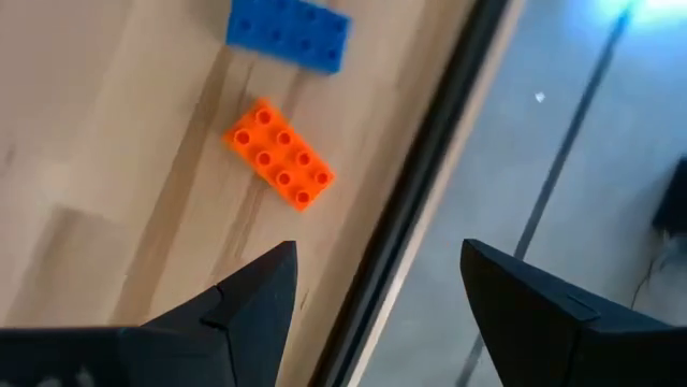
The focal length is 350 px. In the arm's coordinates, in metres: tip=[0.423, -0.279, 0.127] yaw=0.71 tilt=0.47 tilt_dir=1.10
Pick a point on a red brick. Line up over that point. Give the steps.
Red brick: pixel (280, 153)
Going straight down, the gripper lands at: (288, 193)
Offset right in the image ≈ -0.005 m
Offset up in the image ≈ 0.024 m
Image right, in the arm's axes = (cos(yaw), sin(yaw)) = (cos(0.71), sin(0.71)) = (0.758, 0.652)
Image up, in the arm's axes = (-sin(yaw), cos(yaw)) = (-0.652, 0.758)
Move = offset right * image right + offset up * image up = -0.005 * (0.758, 0.652) + 0.024 * (-0.652, 0.758) = (-0.019, 0.015) m
New position = tip + move = (0.423, -0.279) + (-0.019, 0.015) = (0.404, -0.264) m
Distance to move = sqrt((-0.019)^2 + 0.015^2) = 0.024 m
Lined up already (within 0.02 m)? 0.024 >= 0.02, so no
